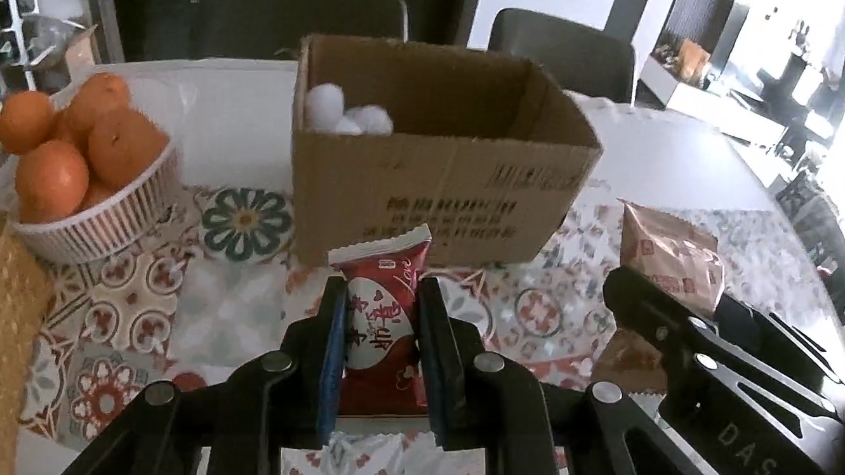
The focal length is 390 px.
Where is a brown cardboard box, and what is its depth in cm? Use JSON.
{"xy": [489, 153], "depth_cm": 25.5}
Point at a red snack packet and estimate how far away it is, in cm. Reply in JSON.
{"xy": [380, 270], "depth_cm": 11.0}
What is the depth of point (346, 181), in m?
0.27
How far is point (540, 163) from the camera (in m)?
0.27
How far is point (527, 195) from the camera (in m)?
0.29
